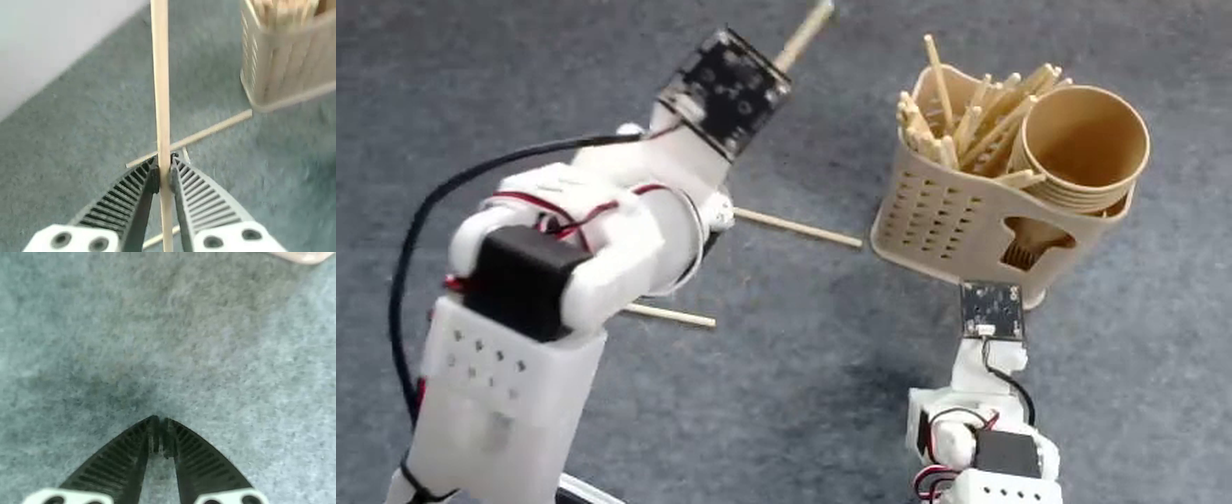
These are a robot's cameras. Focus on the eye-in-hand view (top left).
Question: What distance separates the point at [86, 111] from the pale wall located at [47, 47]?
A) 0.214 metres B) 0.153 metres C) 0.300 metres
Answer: B)

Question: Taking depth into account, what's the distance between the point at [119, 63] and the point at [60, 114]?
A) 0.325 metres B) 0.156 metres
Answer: B)

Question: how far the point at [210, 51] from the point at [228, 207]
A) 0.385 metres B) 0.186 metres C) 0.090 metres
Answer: A)

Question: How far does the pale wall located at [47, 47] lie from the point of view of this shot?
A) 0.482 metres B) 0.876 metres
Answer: A)

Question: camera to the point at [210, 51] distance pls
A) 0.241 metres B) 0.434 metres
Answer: B)

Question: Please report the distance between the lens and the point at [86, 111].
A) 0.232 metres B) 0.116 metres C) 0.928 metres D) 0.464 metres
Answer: D)

